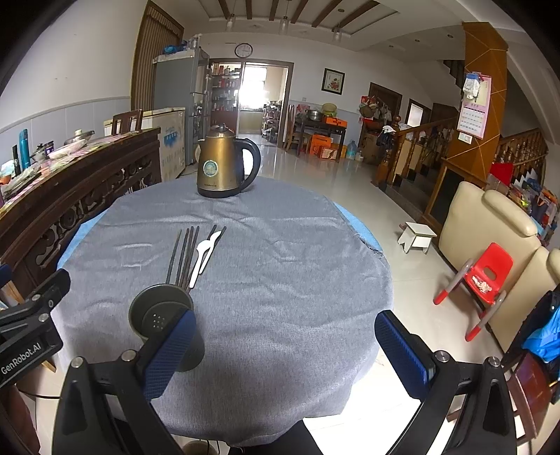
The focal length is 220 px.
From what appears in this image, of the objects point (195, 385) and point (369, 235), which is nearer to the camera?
point (195, 385)

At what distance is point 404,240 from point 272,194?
57.90 inches

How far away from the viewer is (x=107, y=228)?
1.480ft

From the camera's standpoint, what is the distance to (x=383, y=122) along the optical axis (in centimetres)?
420.7

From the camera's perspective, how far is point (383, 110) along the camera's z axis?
4.02m

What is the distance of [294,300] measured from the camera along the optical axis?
373mm

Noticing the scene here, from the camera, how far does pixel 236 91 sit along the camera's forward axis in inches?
142.94

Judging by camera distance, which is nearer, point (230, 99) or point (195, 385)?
point (195, 385)

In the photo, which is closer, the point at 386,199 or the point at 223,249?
the point at 223,249

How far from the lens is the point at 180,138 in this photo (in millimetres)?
2164

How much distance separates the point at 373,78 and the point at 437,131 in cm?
232.1

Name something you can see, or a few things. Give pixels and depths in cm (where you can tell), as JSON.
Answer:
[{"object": "small white stool", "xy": [418, 236], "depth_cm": 155.9}, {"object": "cream sofa", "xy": [490, 238]}]

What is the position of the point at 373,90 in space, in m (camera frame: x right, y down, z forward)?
(2.110, -3.657, 3.709)

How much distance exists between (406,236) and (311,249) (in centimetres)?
154.2

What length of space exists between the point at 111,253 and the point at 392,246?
6.264 feet

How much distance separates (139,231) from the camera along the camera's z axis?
18.30 inches

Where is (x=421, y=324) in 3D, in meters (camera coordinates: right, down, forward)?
(0.848, 0.479, 1.062)

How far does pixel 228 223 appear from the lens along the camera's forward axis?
545 millimetres
